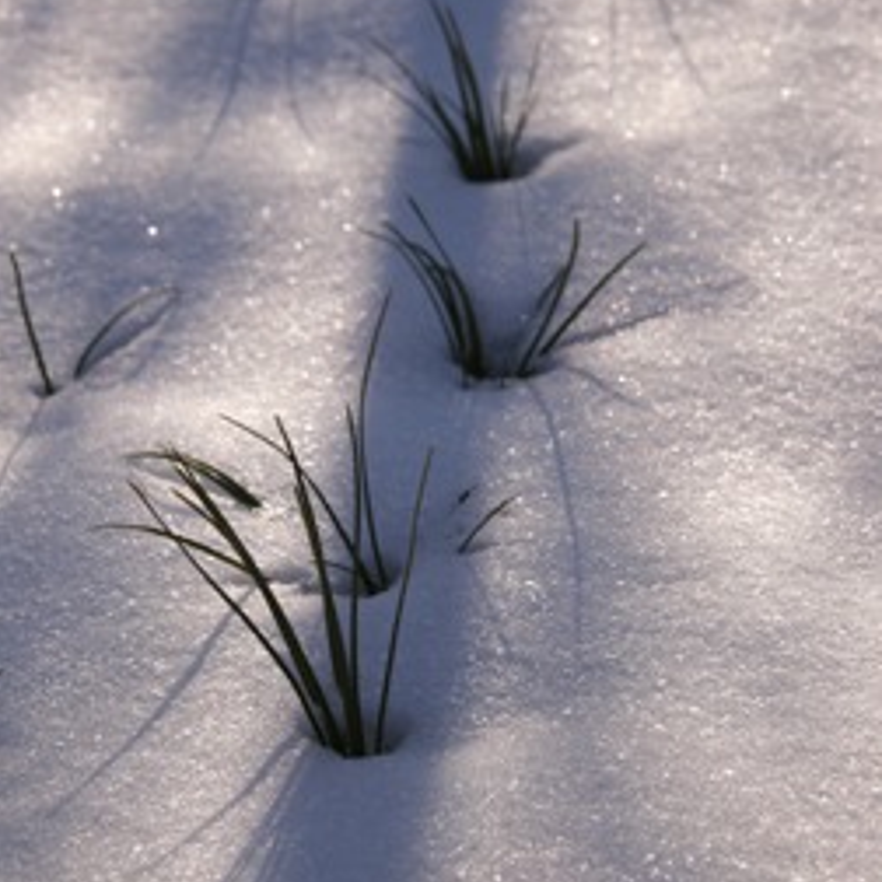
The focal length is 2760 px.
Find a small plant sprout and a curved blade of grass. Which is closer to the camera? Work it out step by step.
Small plant sprout: at (334, 582), depth ≈ 88.7 cm
Curved blade of grass: at (330, 614), depth ≈ 80.2 cm
Comparison: 80.2 < 88.7
Closer to the camera: curved blade of grass
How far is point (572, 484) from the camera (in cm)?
90.1
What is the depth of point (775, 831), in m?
0.780
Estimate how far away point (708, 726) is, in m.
0.810
